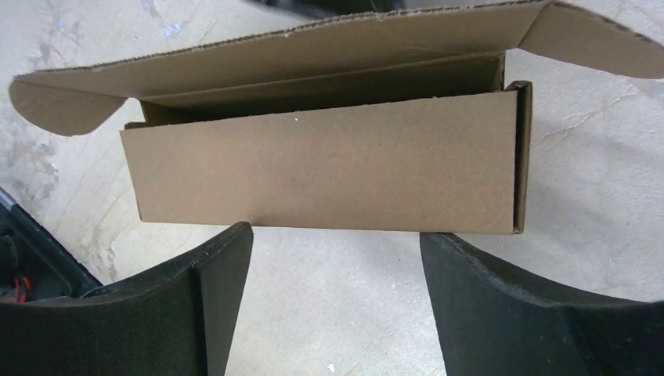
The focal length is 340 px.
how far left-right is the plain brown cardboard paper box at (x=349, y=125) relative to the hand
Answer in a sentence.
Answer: Lining my fingers up with the plain brown cardboard paper box at (x=349, y=125) takes a sideways move of 0.6 cm right.
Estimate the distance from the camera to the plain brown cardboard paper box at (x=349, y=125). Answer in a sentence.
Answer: Seen from the camera, the plain brown cardboard paper box at (x=349, y=125) lies at a depth of 12.6 cm.
